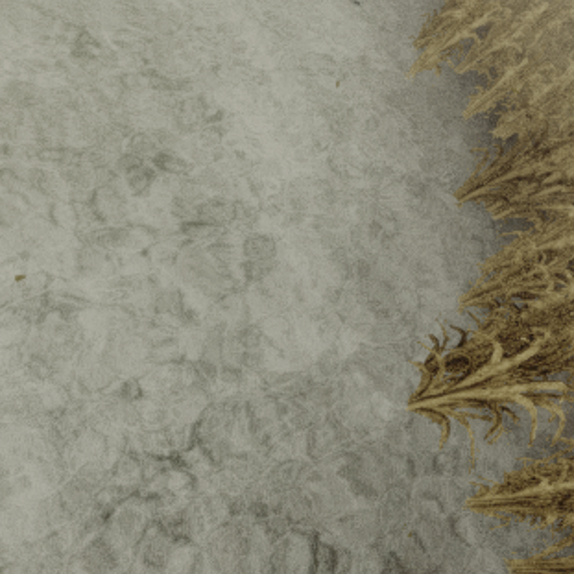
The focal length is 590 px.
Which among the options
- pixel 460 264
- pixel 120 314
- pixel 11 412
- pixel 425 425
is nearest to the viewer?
pixel 11 412

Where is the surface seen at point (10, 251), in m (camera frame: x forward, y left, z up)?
(4.49, 2.25, 0.28)

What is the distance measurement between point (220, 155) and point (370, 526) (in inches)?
144

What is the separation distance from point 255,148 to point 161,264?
6.43 feet

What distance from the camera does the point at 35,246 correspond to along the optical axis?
4634 mm

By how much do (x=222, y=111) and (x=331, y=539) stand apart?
4.22 m

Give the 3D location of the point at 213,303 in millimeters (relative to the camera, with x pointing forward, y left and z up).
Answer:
(5422, 701, -126)

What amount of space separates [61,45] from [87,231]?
2146 millimetres

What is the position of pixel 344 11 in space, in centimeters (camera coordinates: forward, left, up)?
(848, -83, 407)

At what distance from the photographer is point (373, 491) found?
18.6ft

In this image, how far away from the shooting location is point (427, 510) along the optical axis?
594 cm

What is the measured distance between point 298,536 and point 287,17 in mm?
6150

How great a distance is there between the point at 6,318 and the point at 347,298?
342 cm

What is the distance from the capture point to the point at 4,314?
4310 mm

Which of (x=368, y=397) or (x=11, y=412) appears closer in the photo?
(x=11, y=412)

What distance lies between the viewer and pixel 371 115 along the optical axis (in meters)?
7.82

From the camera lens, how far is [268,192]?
630 centimetres

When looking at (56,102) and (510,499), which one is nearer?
(56,102)

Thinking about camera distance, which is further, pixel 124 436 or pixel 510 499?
pixel 510 499

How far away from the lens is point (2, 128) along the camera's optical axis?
4.81m

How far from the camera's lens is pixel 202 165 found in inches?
234

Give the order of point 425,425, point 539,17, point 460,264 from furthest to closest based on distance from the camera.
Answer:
point 539,17 > point 460,264 > point 425,425

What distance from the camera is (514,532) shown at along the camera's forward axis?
253 inches
